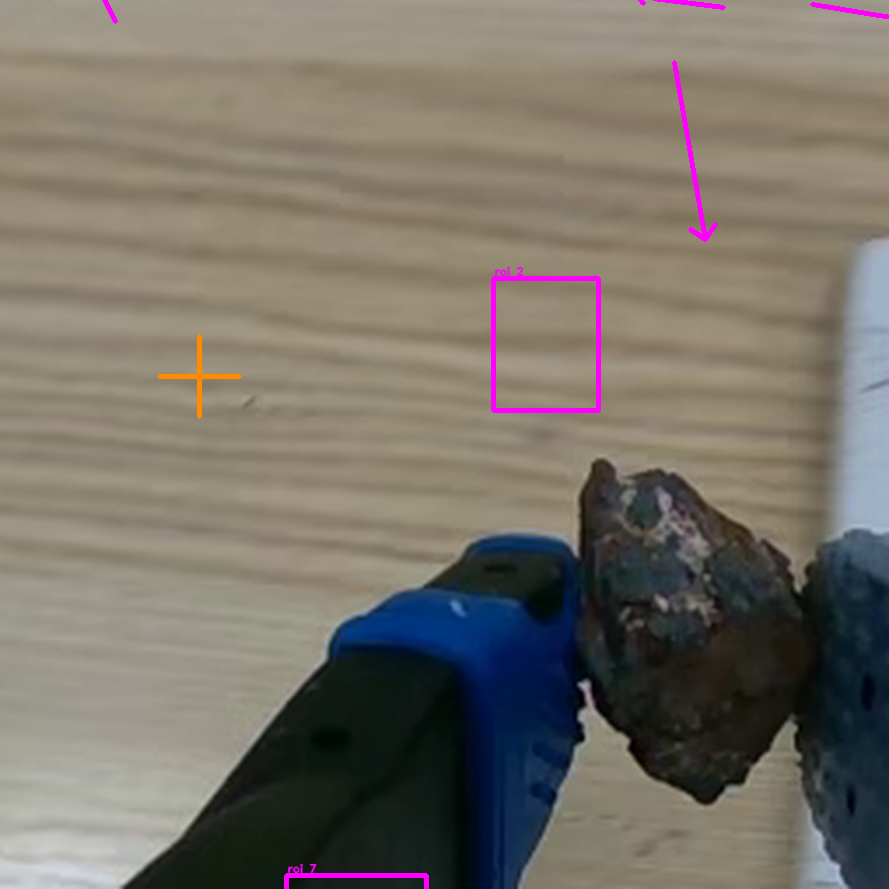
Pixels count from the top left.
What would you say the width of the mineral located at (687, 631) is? 22 mm
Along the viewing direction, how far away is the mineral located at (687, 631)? 125 mm
